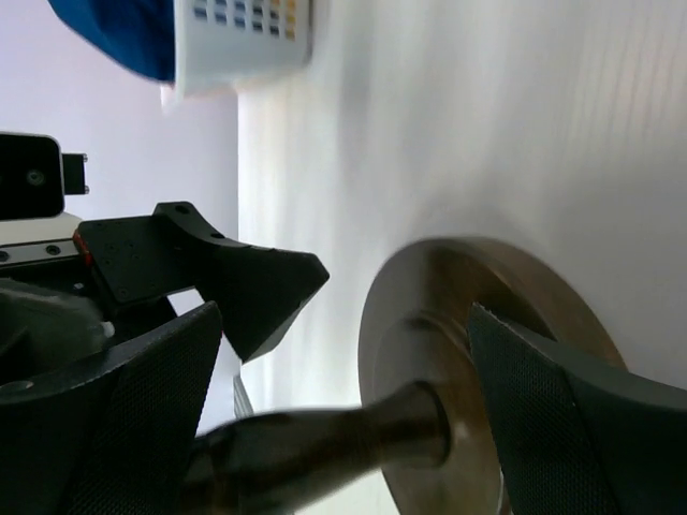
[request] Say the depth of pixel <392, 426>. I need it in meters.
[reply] 0.161 meters
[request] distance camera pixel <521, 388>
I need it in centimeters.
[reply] 10.3 centimeters
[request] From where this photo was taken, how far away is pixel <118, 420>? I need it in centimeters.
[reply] 8.4 centimeters
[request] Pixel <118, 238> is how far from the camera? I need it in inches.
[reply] 8.3 inches
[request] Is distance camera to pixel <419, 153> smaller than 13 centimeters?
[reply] no
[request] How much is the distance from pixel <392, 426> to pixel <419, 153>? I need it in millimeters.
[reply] 130 millimeters
